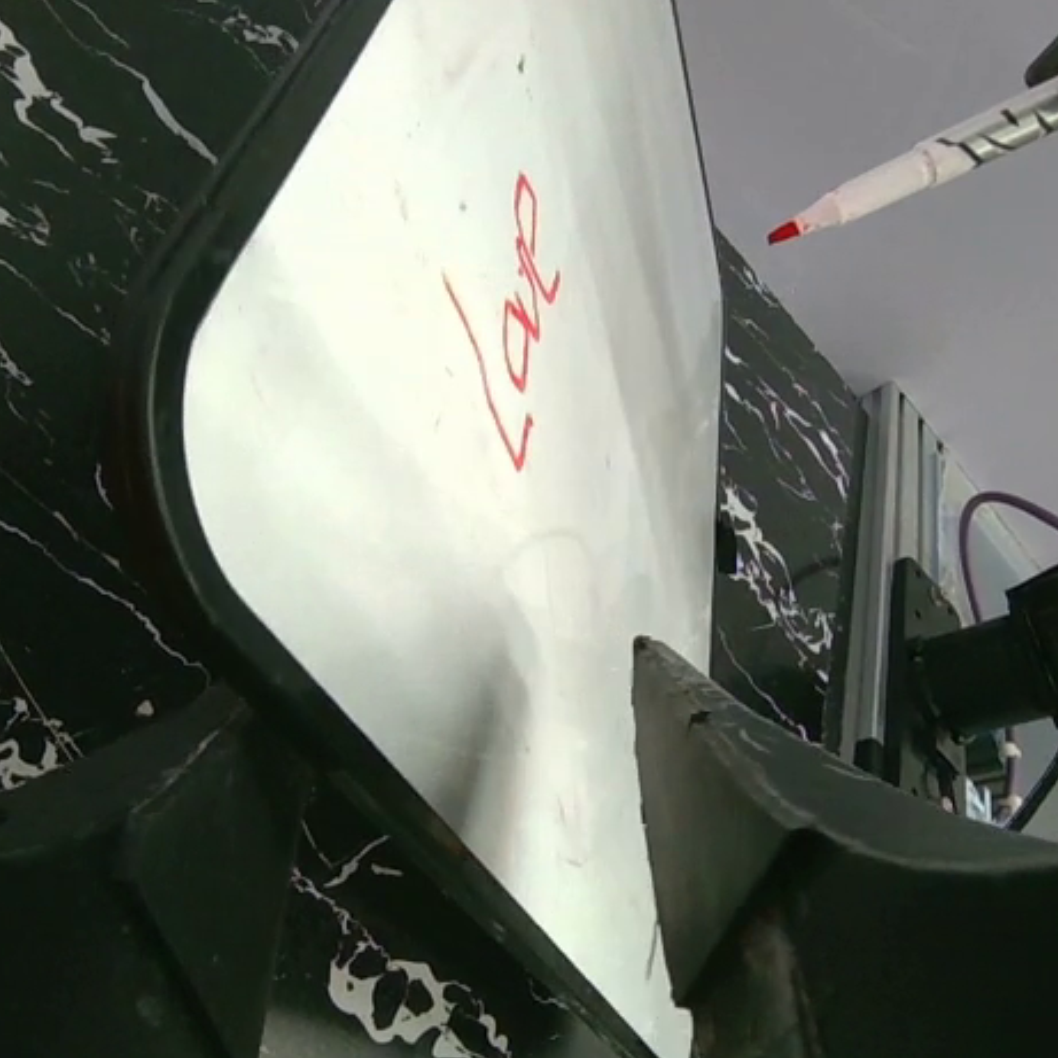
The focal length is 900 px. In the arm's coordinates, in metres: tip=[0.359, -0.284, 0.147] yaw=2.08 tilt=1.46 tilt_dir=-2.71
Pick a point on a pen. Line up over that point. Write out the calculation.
Pen: pixel (1045, 109)
Going straight down, the gripper lands at: (167, 829)
Error right in the picture ≈ 0.072 m
Error up in the picture ≈ 0.111 m
Picture right, in the arm's axes = (cos(yaw), sin(yaw)) = (cos(2.08), sin(2.08)) = (-0.487, 0.873)
Picture up, in the arm's axes = (-sin(yaw), cos(yaw)) = (-0.873, -0.487)
Move = error right · picture right + error up · picture up = 0.072 · (-0.487, 0.873) + 0.111 · (-0.873, -0.487) = (-0.132, 0.009) m
New position = tip + move = (0.359, -0.284) + (-0.132, 0.009) = (0.227, -0.275) m
Length of the move = √((-0.132)² + 0.009²) = 0.132 m
Already lined up (within 0.02 m)? 0.132 ≥ 0.02, so no
